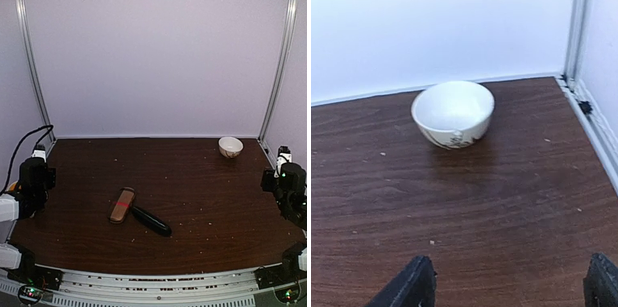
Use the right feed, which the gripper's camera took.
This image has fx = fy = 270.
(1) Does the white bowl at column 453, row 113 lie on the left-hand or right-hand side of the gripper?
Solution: Left.
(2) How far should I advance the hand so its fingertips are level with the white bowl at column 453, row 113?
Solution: 13.2in.
